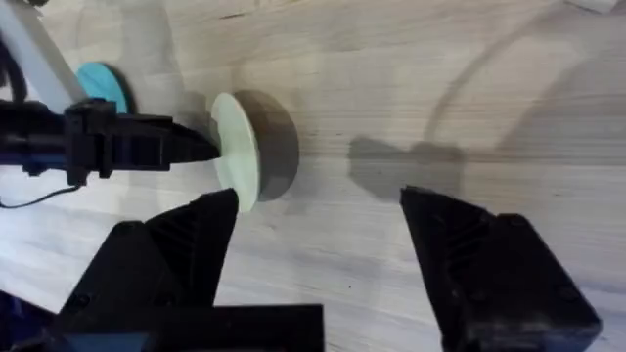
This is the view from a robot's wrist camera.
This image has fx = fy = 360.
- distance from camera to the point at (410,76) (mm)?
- It's 276 millimeters away.
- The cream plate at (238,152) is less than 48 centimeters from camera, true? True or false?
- true
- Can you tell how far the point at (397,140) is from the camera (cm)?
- About 29.2 centimeters from the camera.
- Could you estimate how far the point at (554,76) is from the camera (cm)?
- Around 23.4 centimeters.
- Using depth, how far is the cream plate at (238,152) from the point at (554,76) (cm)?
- They're about 25.7 centimeters apart.
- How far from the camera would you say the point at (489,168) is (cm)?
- It's roughly 26.4 centimeters from the lens.
